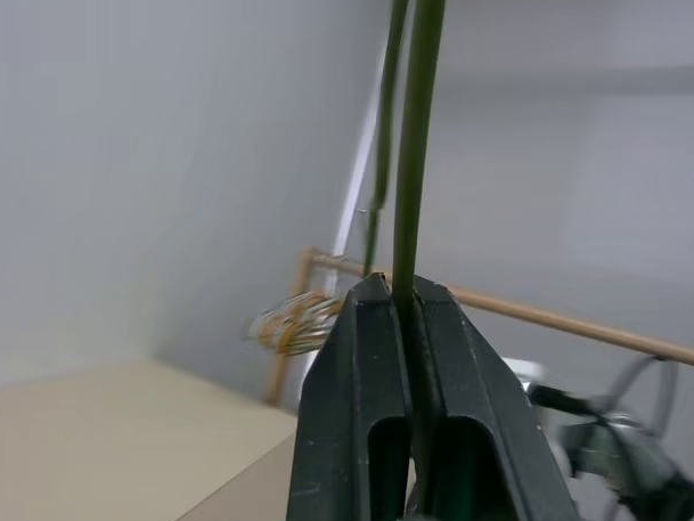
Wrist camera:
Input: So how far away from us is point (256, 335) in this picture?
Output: 799 millimetres
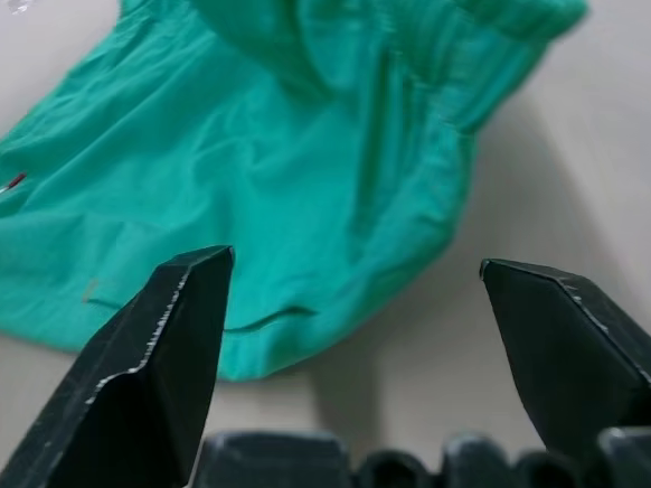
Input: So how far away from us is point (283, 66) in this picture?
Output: 186 millimetres
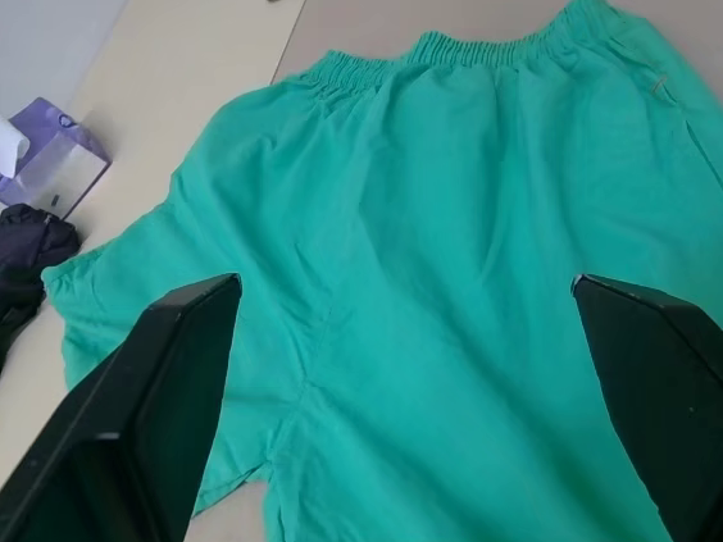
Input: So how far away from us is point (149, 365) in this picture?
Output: 67 millimetres
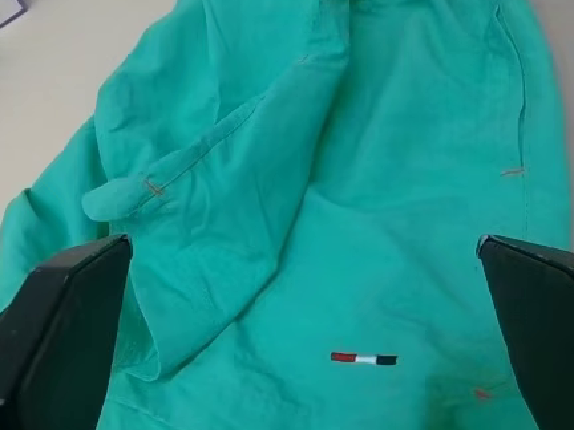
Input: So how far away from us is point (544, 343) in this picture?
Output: 85 millimetres
